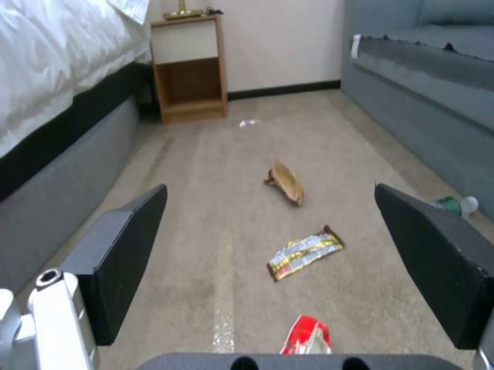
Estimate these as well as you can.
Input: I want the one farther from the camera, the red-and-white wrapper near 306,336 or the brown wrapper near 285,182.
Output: The brown wrapper is further away.
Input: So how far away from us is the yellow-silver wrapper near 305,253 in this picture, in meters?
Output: Looks like 0.656 meters.
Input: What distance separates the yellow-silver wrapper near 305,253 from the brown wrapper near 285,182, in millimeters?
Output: Somewhere around 244 millimeters.
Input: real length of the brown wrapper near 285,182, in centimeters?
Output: 15.1 centimeters, roughly.
